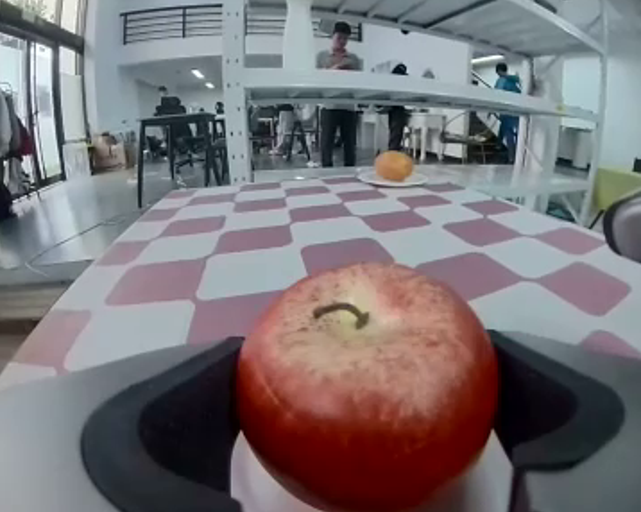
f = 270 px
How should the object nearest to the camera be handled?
Gently, to avoid bruising it.
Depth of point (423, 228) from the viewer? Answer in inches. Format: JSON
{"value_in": 12.5}
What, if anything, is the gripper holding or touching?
The gripper appears to have a red apple between its dark jaws.
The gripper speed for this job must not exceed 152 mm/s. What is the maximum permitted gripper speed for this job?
The maximum permitted gripper speed is 152 mm/s.
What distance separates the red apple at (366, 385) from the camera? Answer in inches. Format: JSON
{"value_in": 2.7}
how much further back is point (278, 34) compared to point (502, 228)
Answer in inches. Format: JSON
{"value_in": 176.2}
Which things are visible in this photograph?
A red apple, a checkered table surface, a rounded orange item on a white plate, white metal shelving, and several people in the background are visible.
